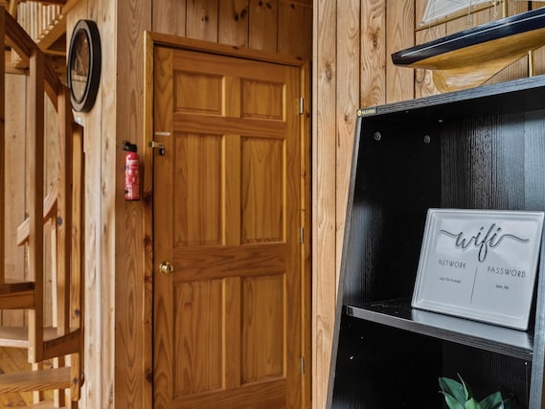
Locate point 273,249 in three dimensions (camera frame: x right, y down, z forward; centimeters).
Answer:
(1, 27, 342)

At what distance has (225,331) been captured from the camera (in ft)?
10.6

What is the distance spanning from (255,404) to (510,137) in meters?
2.53

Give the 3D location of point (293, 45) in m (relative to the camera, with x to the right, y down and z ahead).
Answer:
(0.13, -0.96, 3.46)

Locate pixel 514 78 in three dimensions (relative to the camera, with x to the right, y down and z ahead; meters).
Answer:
(0.54, -0.28, 1.27)

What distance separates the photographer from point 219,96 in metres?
3.21

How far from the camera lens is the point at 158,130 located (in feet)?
9.85

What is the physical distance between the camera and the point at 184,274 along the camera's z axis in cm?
309

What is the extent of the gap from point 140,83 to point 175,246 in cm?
87

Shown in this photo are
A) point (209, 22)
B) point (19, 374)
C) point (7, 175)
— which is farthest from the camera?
point (7, 175)

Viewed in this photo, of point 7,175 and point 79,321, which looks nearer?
point 79,321

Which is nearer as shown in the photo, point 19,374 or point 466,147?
point 466,147

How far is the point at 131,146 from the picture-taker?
288cm

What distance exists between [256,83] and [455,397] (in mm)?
2496

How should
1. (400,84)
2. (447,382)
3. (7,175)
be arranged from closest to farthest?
(447,382) → (400,84) → (7,175)

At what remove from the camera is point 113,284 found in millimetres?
2864

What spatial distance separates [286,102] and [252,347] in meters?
1.47

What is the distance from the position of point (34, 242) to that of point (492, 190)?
71.4 inches

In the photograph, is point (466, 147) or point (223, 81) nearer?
point (466, 147)

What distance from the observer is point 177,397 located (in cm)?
305

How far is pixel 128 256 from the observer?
9.50 feet

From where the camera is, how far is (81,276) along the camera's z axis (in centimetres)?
284

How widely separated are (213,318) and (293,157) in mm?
1073
